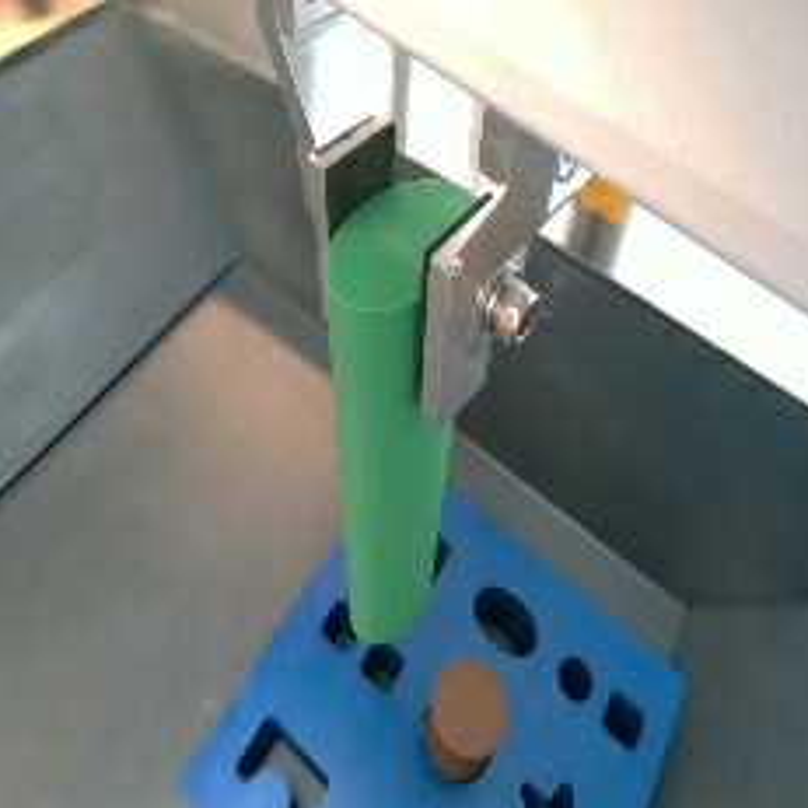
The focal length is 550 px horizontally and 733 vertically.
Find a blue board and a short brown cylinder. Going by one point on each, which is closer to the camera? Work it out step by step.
Blue board: at (561, 806), depth ≈ 33.2 cm
Short brown cylinder: at (466, 711), depth ≈ 29.2 cm
Compare the depths: 29.2 < 33.2
Closer to the camera: short brown cylinder
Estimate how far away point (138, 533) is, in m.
0.44
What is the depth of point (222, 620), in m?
0.41
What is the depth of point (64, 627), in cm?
40.9
